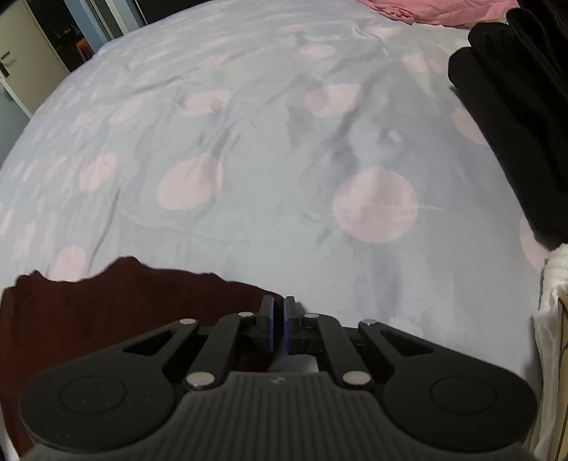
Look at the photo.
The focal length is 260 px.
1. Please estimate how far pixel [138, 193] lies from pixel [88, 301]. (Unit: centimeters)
12.8 centimeters
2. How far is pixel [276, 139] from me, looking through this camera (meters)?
0.253 meters
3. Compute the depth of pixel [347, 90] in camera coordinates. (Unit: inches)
10.8 inches
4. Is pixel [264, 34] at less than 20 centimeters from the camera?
no
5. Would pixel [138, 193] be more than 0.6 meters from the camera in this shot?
no
